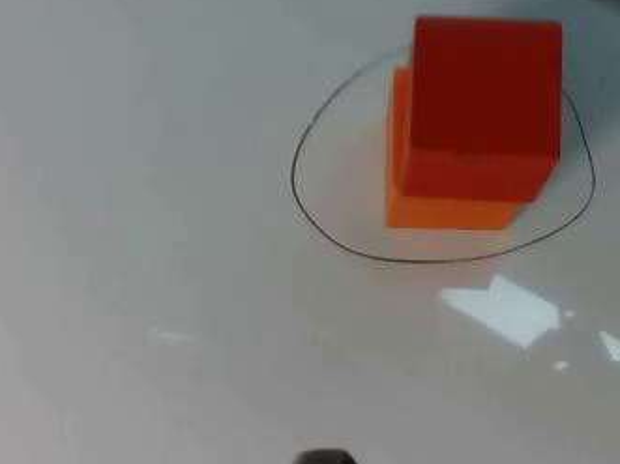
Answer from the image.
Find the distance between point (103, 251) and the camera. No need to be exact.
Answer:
22 in
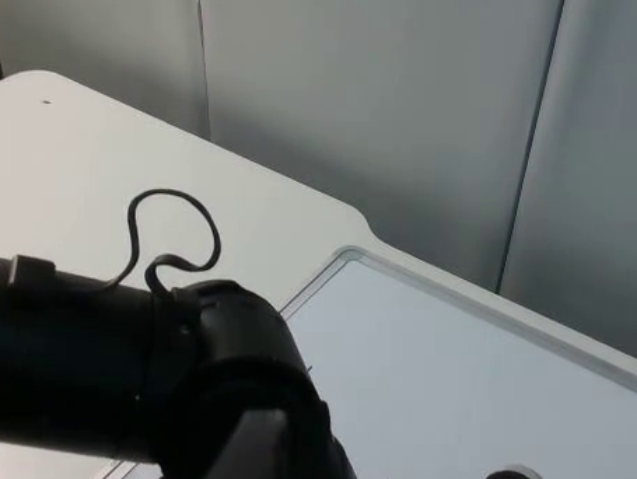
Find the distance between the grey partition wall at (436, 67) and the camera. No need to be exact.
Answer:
30 in
